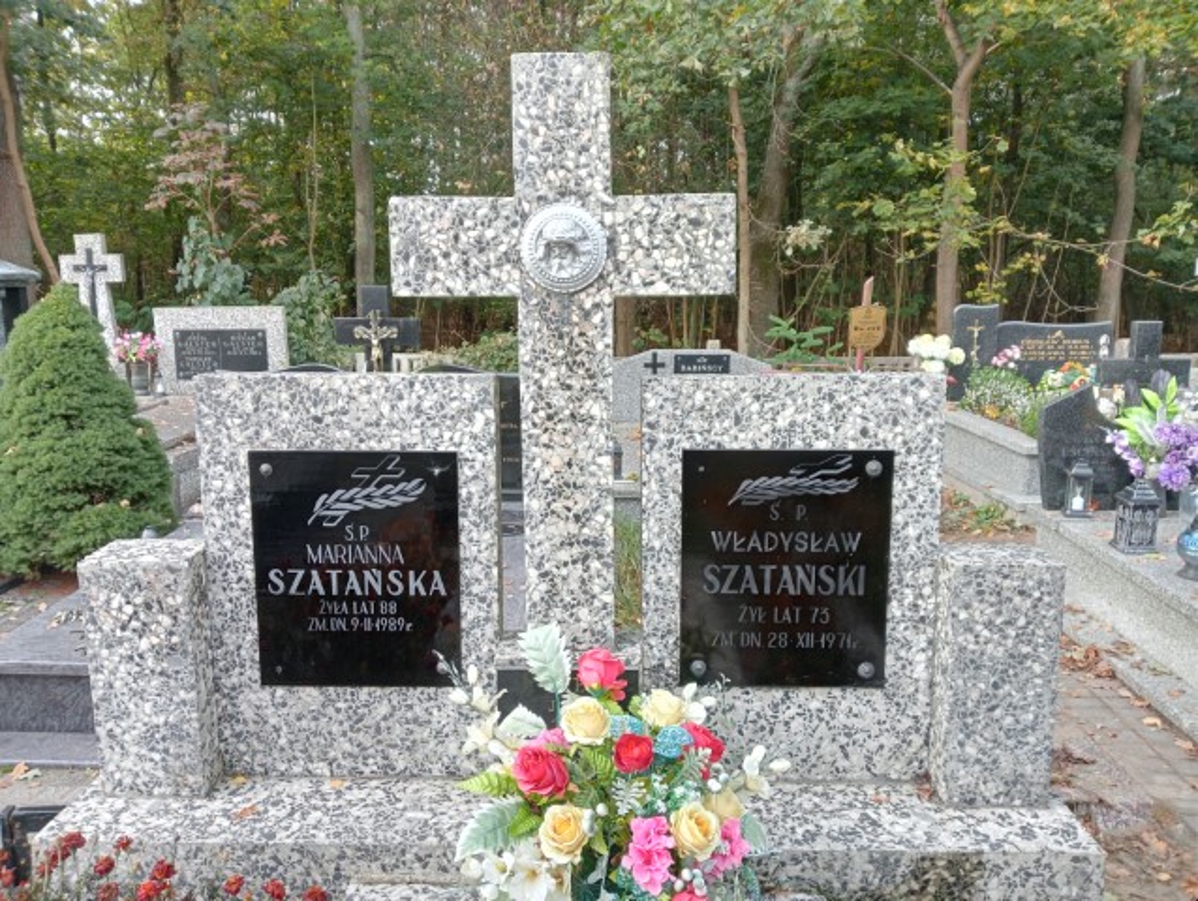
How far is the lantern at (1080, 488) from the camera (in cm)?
467.3
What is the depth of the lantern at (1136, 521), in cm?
406.7
